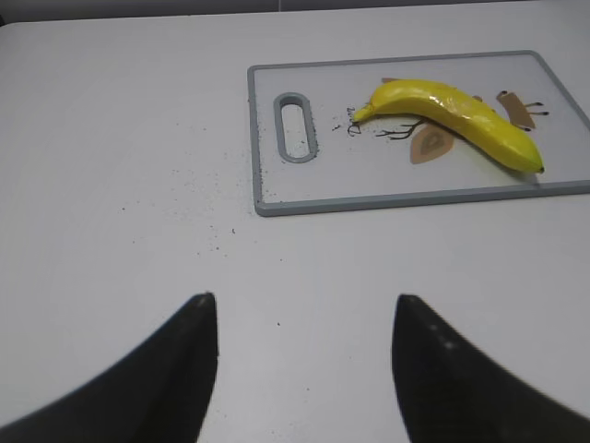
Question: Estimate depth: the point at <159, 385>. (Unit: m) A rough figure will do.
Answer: Maybe 0.08 metres.

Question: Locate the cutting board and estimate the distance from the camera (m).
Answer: <406, 197>, 0.42 metres

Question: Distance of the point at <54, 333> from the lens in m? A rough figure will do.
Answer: About 0.35 metres from the camera.

